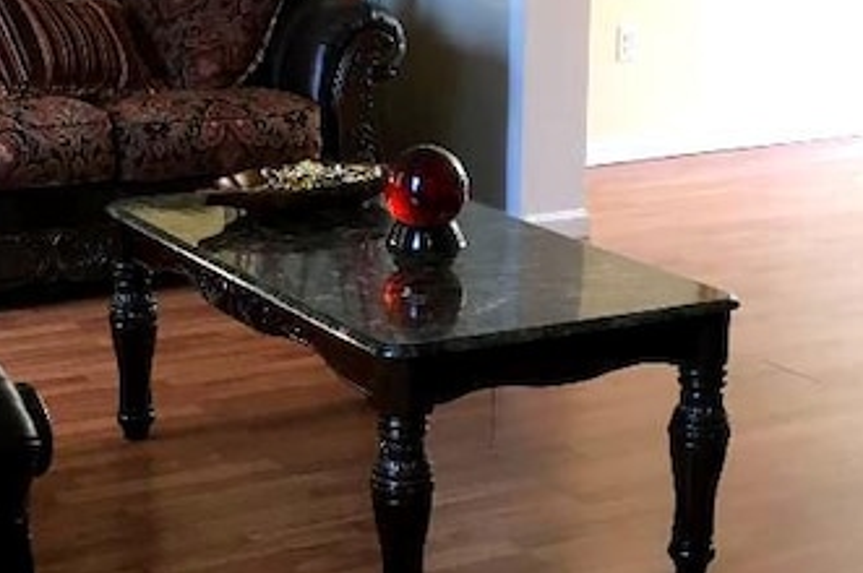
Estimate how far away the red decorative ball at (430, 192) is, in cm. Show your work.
Edge pixels: (382, 189), (469, 189)
Physical size ≈ 14.7 cm
Size in pixels = 469 - 382 = 87 px
Focal length ≈ 1820 px
Depth = focal length · physical size / size in pixels = 1820 · 14.7 / 87 = 307.5 cm
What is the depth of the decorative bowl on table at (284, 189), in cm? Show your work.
Edge pixels: (207, 201), (384, 177)
Physical size ≈ 33.6 cm
Size in pixels = √((384 - 207)² + (201 - 177)²) = 179 px
Depth = focal length · physical size / size in pixels = 1820 · 33.6 / 179 = 341.6 cm
